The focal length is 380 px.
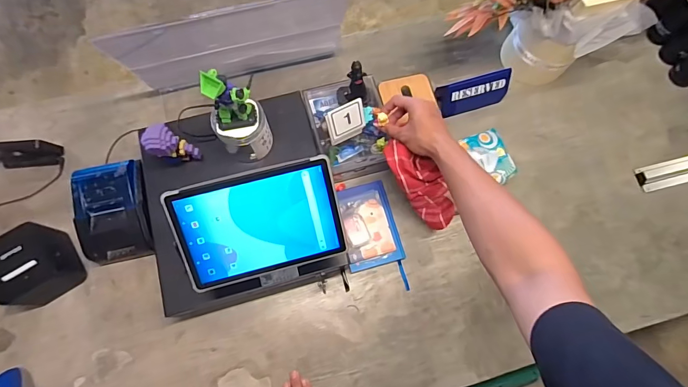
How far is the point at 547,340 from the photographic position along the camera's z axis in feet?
1.153

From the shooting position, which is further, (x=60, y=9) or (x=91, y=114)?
(x=60, y=9)

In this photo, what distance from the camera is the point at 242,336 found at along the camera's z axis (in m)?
0.744

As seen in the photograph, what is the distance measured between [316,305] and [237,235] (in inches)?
10.59

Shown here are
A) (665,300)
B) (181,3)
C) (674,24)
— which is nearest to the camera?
(665,300)

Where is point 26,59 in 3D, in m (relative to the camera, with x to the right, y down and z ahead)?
(-1.482, -0.623, 1.769)

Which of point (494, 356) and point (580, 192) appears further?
point (580, 192)

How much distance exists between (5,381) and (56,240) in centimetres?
24.8

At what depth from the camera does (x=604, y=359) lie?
309mm

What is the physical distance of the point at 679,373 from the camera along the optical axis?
1.440 m

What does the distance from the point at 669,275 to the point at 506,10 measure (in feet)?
2.128

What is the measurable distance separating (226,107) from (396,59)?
49.0 centimetres

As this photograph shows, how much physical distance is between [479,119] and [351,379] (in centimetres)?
63.6

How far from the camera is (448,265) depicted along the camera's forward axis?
0.791 metres

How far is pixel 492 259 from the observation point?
0.474 m

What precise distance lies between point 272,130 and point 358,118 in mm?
175

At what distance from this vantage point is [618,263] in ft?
2.618

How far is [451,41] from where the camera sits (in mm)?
935

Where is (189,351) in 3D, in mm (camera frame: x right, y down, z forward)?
(-296, 302, 731)

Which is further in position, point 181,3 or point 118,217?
point 181,3

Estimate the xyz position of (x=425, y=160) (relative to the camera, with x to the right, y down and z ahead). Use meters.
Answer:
(0.141, -0.057, 0.670)

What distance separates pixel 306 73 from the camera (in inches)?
35.41

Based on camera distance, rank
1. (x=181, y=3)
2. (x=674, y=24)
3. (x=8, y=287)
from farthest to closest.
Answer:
1. (x=181, y=3)
2. (x=674, y=24)
3. (x=8, y=287)
